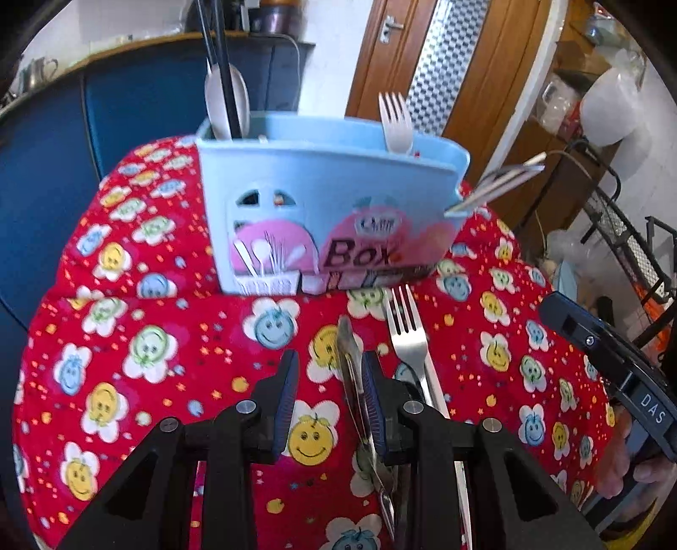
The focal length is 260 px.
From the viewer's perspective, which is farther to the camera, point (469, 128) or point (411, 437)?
point (469, 128)

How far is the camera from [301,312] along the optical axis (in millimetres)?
177

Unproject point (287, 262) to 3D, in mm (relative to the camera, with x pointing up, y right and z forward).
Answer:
(17, -28, 160)

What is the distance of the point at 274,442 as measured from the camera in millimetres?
68

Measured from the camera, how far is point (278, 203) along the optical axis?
128 millimetres

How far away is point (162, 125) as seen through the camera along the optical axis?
1.660 ft

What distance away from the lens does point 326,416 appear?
0.138 metres

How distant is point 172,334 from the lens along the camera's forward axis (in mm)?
146

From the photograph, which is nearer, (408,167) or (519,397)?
(408,167)

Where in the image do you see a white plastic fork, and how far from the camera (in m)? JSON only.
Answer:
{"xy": [396, 123], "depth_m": 0.160}

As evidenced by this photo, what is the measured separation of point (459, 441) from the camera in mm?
64

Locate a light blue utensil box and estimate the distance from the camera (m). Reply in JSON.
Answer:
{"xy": [326, 203], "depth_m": 0.133}

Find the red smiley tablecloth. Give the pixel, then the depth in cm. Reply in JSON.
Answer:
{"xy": [169, 339], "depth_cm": 14.4}

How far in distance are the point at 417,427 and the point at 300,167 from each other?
0.117 metres

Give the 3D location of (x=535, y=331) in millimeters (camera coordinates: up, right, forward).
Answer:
(-42, 206, 206)

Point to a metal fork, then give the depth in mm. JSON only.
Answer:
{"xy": [408, 339], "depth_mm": 174}

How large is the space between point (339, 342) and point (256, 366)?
0.055m

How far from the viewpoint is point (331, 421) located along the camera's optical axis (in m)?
0.136

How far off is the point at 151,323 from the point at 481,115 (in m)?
1.583

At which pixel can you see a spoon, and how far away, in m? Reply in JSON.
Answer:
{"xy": [216, 100], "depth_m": 0.109}

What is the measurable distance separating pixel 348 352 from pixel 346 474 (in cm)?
7.7

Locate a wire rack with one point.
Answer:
(626,237)

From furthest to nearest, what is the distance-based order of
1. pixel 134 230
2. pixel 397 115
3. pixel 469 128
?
pixel 469 128, pixel 134 230, pixel 397 115
